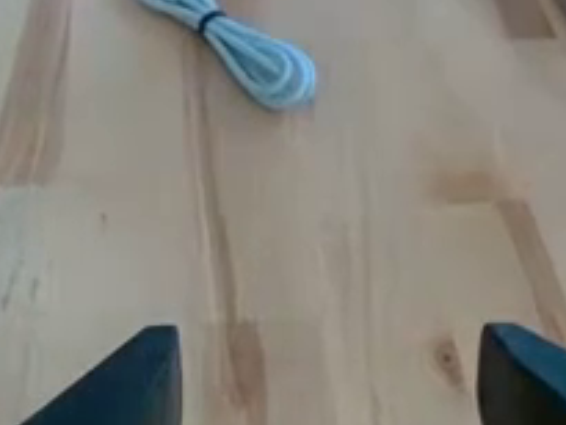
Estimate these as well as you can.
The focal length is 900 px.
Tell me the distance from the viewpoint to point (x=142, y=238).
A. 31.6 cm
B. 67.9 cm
A.
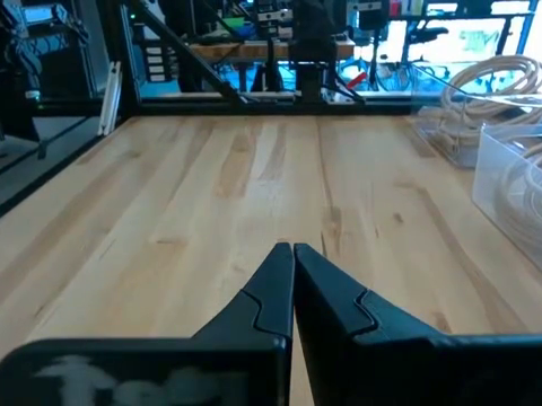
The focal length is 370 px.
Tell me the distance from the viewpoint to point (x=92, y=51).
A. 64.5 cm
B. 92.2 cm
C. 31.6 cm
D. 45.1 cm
B.
